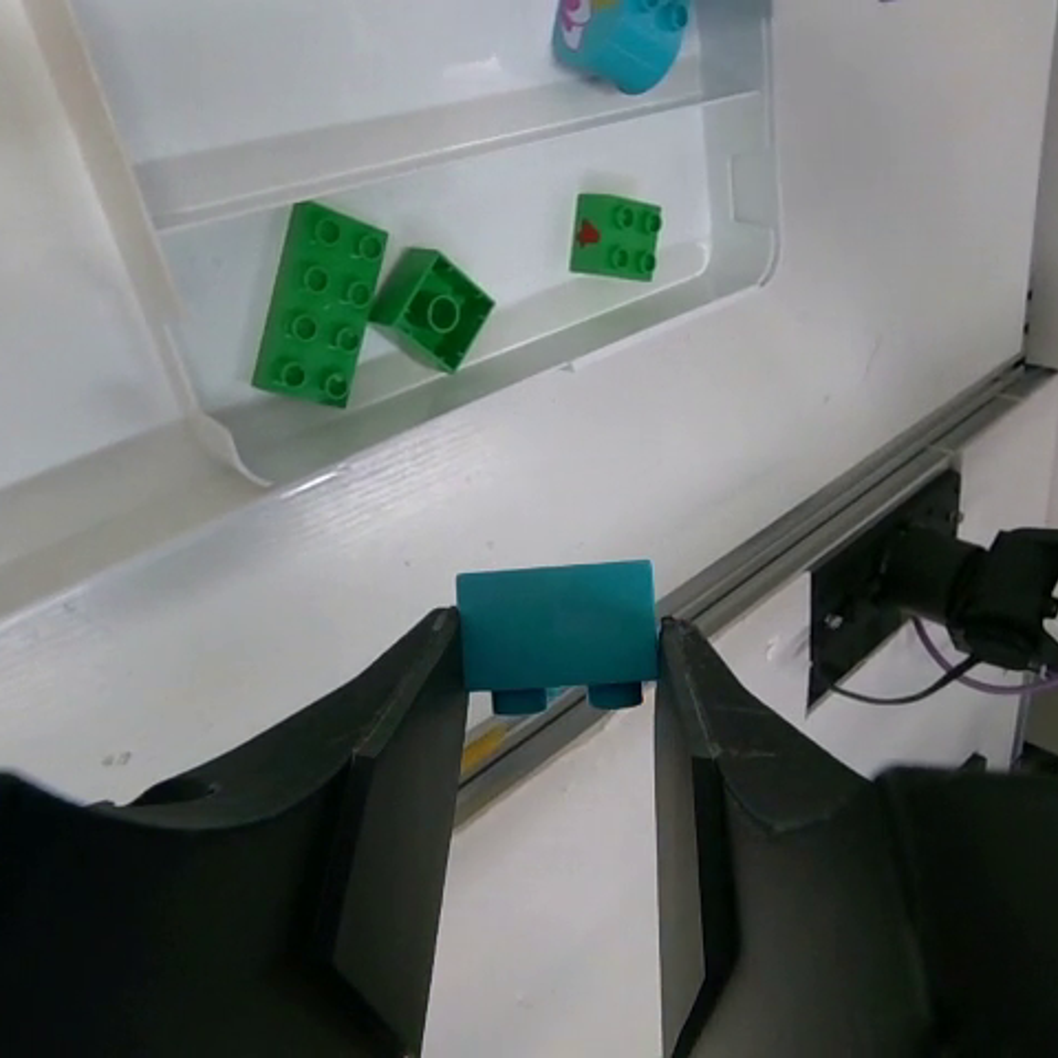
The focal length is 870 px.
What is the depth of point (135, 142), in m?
0.248
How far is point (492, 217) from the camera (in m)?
0.335
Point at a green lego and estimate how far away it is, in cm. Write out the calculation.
Pixel: (331, 254)
Edge pixels: (296, 398), (342, 214)
Size in pixels = sqrt((342 - 296)**2 + (398 - 214)**2) = 190 px
Real size ~ 6.2 cm
Depth = focal length * real size / size in pixels = 870 * 6.2 / 190 = 28.4 cm
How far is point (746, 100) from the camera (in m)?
0.374
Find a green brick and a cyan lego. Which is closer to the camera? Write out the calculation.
Green brick: at (430, 307), depth ~ 30.4 cm
Cyan lego: at (556, 627), depth ~ 13.9 cm
Depths: 13.9 < 30.4
Closer: cyan lego
